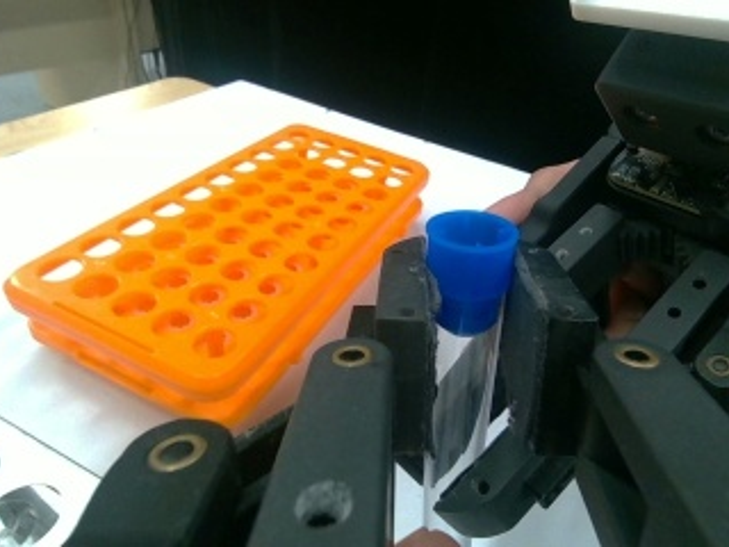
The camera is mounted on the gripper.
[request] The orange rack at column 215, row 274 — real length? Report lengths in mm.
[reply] approximately 225 millimeters
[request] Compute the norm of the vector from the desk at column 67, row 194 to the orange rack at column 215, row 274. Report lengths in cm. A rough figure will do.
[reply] approximately 20 centimeters
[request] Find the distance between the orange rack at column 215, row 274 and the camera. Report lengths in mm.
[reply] approximately 245 millimeters
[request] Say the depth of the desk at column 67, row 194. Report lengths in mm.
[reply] approximately 361 millimeters
